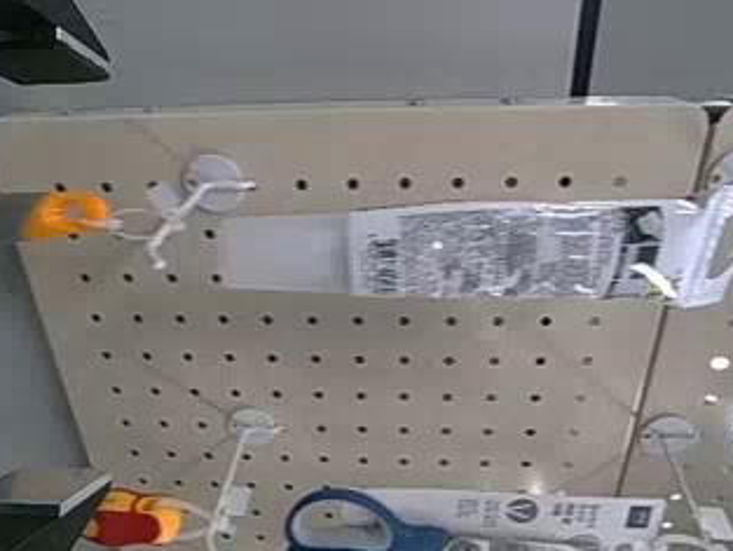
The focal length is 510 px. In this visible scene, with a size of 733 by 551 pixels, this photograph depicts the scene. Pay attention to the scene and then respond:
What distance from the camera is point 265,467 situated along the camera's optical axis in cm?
37.6

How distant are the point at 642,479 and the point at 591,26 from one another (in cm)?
30.3

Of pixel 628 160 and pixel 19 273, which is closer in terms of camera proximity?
pixel 628 160

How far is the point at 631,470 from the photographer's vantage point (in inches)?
14.06

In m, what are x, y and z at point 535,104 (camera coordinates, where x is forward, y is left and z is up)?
(0.264, -0.087, 0.089)

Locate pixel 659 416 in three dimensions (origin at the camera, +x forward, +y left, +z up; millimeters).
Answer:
(336, -194, -94)

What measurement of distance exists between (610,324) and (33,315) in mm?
394

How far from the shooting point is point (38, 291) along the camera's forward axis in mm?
325

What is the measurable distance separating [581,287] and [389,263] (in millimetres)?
74

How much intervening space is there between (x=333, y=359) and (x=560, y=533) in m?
0.164

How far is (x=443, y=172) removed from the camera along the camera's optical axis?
10.94 inches

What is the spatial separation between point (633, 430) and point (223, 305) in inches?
11.22

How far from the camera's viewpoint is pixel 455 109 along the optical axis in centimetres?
26.6

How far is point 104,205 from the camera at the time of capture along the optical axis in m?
0.229

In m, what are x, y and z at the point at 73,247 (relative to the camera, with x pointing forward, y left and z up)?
(0.311, 0.181, 0.017)

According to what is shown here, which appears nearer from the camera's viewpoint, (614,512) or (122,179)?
(614,512)

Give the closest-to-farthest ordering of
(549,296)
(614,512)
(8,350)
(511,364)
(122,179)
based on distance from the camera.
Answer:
(549,296), (614,512), (122,179), (511,364), (8,350)

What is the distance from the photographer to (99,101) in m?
0.301

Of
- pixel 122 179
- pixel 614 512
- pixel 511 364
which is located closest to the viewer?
pixel 614 512

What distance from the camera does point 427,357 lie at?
0.327 metres

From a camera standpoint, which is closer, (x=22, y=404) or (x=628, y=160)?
(x=628, y=160)

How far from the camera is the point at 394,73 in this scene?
284 mm

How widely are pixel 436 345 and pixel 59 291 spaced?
0.803 feet
